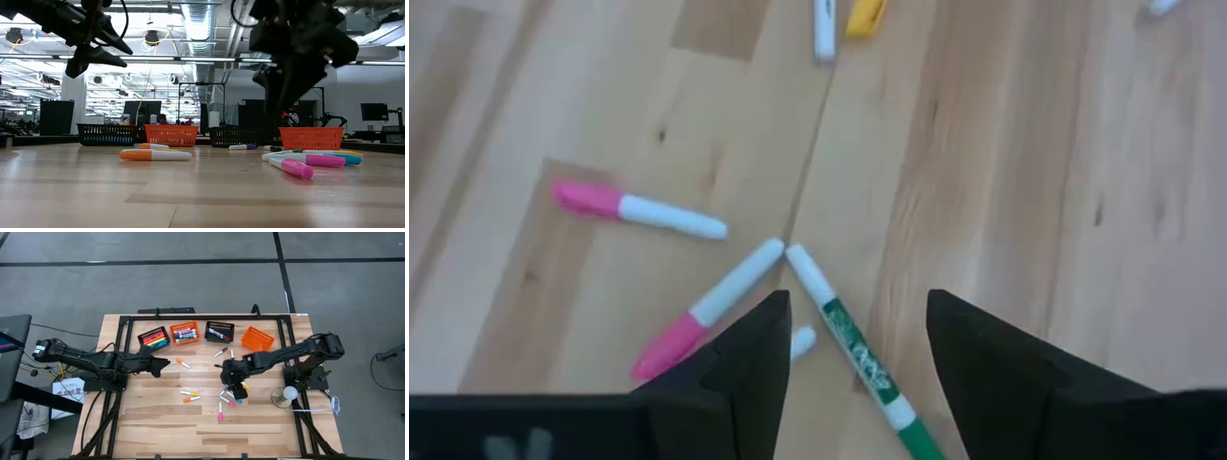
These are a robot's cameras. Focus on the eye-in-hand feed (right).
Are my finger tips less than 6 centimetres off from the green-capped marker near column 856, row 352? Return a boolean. false
